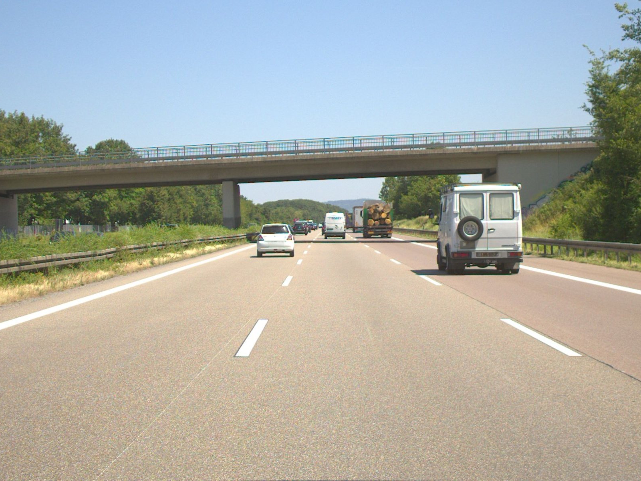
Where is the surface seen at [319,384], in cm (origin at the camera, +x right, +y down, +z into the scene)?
(-1, 134, 1286)

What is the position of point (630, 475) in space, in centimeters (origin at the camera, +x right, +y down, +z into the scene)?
(186, 140, 823)

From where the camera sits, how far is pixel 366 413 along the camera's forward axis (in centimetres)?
1096

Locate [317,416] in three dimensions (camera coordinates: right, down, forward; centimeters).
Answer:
(-2, 138, 1087)

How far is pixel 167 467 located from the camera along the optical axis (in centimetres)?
857

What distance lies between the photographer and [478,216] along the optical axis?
38656mm

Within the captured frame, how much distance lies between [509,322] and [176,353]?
6.67 m

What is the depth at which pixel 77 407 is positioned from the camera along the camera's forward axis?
449 inches

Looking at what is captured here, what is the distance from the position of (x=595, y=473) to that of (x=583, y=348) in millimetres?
8183

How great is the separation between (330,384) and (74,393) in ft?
7.75

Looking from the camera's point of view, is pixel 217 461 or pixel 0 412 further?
pixel 0 412

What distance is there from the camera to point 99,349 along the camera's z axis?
1659 cm

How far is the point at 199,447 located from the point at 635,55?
50.0m

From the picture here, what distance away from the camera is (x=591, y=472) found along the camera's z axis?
8352 mm

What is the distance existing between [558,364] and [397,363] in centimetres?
173

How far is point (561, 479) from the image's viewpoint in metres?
8.11

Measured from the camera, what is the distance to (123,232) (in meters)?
48.8

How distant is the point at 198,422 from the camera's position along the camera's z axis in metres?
10.4

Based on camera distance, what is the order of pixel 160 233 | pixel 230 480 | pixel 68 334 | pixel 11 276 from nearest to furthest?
pixel 230 480, pixel 68 334, pixel 11 276, pixel 160 233

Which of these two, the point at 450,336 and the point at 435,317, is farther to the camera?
the point at 435,317

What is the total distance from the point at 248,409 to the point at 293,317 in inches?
414

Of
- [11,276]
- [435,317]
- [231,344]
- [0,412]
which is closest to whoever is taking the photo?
[0,412]

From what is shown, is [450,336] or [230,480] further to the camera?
[450,336]
